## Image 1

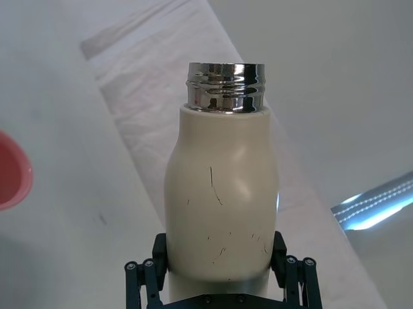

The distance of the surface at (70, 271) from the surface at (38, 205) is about 0.08 meters.
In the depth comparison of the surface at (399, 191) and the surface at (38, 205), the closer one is the surface at (38, 205).
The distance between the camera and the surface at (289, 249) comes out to 0.52 meters.
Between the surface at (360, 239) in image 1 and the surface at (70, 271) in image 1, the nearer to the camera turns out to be the surface at (70, 271) in image 1.
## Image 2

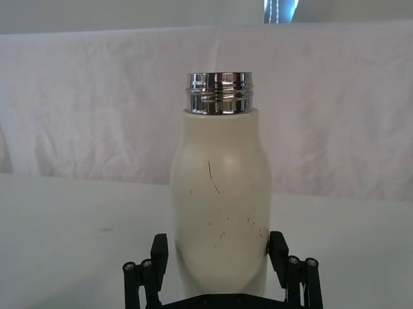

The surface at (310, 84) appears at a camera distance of 0.48 meters.
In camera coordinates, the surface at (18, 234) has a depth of 0.38 meters.
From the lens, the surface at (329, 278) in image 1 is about 0.50 meters away.
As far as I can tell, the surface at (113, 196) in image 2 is 0.48 meters from the camera.
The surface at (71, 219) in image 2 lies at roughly 0.41 meters from the camera.
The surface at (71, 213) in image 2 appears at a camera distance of 0.43 meters.
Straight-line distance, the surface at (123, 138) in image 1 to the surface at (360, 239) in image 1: 0.71 meters.
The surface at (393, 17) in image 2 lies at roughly 0.64 meters from the camera.
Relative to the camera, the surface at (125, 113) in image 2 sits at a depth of 0.56 meters.
